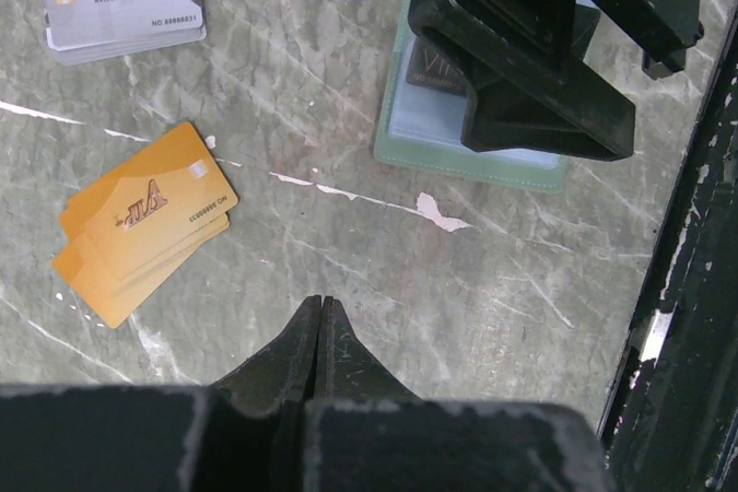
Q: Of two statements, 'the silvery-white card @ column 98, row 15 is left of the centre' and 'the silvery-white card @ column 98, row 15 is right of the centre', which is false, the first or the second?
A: The second
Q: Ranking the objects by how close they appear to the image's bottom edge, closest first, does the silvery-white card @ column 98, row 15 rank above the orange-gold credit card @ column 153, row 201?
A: No
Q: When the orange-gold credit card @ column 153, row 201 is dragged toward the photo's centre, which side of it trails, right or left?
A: Left
